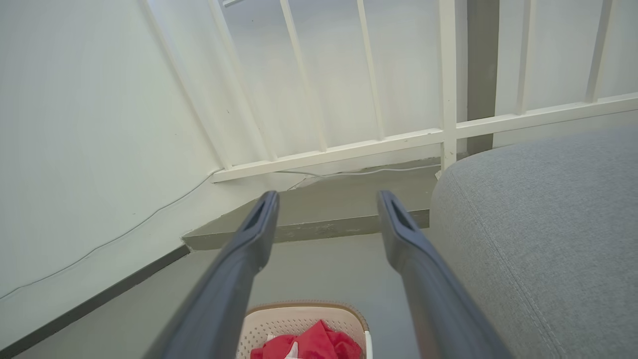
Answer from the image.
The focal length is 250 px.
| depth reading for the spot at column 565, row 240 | 0.237m. |
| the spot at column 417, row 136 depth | 0.764m. |
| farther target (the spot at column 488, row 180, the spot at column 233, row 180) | The spot at column 233, row 180. |
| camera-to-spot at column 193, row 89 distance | 0.826m. |
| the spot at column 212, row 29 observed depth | 0.829m. |
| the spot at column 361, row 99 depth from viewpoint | 0.871m. |
